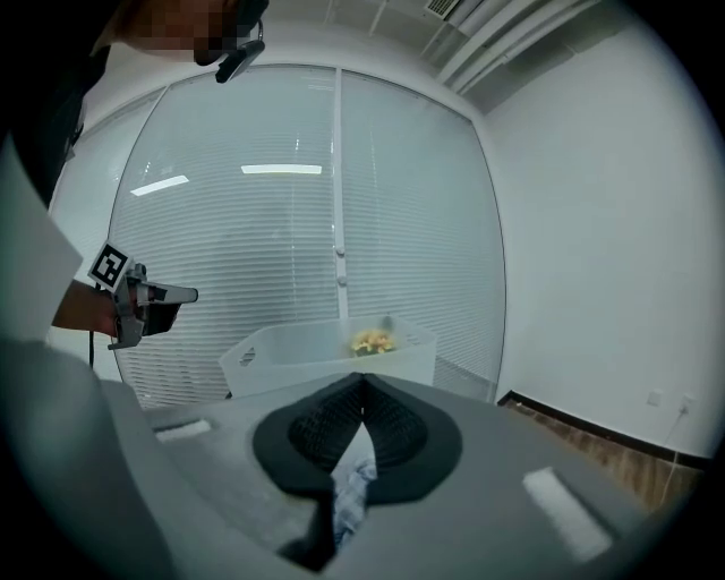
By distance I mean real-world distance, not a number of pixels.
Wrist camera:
How much is the distance from point (415, 194) to point (370, 135)? A rough figure will do.
Answer: Around 15 in
how about point (415, 330), is it farther than 9 in from the camera
Answer: Yes
Distance of point (500, 238) from the lens? A rough figure will do.
Answer: Around 38 in
Need depth of point (338, 139) from the camera. A rough figure will do.
Answer: Around 24 in
Guess how far point (219, 252) is from the lens. A rough figure will do.
Answer: Around 20 in
How far does point (343, 219) lie from the point of view of this shot? A rough figure will do.
Answer: Around 25 in
What's the depth of point (415, 194) in this frame? A rough figure will do.
Answer: Around 29 in
